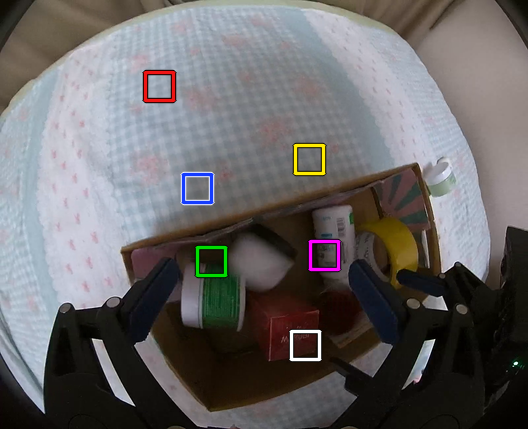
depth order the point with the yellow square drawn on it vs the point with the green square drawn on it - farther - the point with the yellow square drawn on it
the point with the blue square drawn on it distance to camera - 223 millimeters
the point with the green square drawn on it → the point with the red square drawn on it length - 249 millimeters
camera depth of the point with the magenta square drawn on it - 215 millimeters
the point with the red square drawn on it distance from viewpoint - 226 millimeters
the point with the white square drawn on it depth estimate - 137 millimeters
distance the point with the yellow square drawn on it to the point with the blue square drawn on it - 146 millimeters
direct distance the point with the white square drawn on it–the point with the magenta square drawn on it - 104 millimeters
